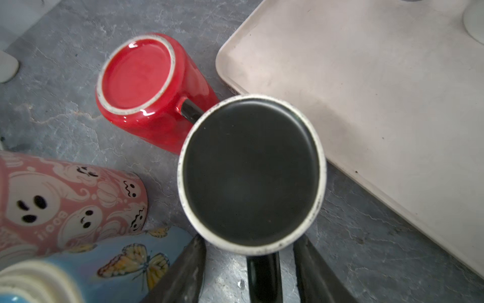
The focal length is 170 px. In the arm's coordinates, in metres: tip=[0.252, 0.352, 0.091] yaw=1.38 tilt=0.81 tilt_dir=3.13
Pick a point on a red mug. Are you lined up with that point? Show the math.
Red mug: pixel (141, 79)
Spot straight below the gripper: (261, 229)
Gap right in the image ~ -0.085 m
Gap up in the image ~ 0.107 m
Image right, in the arm's axes = (cos(yaw), sin(yaw)) = (cos(1.38), sin(1.38)) = (0.190, 0.982)
Image up, in the arm's axes = (-sin(yaw), cos(yaw)) = (-0.982, 0.190)
Move = gap right * image right + gap up * image up = -0.085 * (0.190, 0.982) + 0.107 * (-0.982, 0.190) = (-0.121, -0.063) m
Goal = tip + move = (0.252, 0.352) + (-0.121, -0.063) = (0.131, 0.289) m
Length of the move = sqrt((-0.121)**2 + (-0.063)**2) = 0.136 m
Lined up (within 0.02 m)? 0.136 >= 0.02, so no
